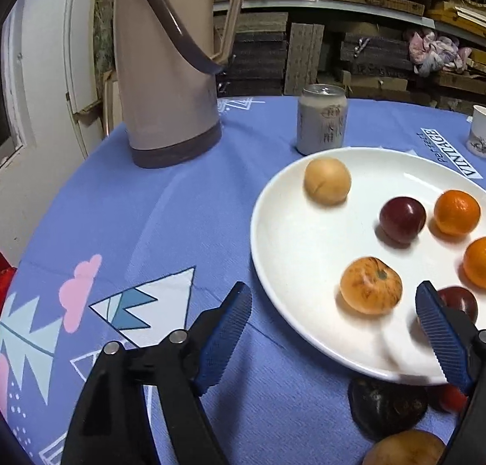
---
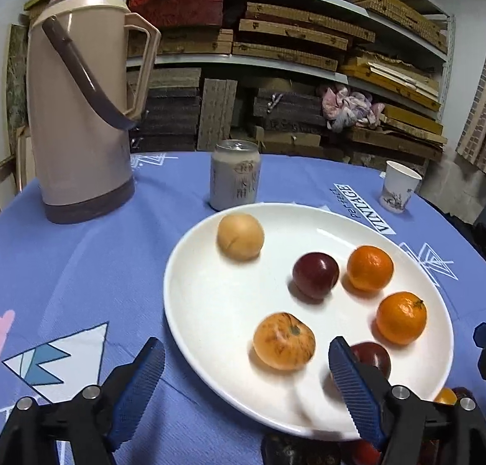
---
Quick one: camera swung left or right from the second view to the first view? Left
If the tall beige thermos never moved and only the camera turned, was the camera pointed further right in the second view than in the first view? Yes
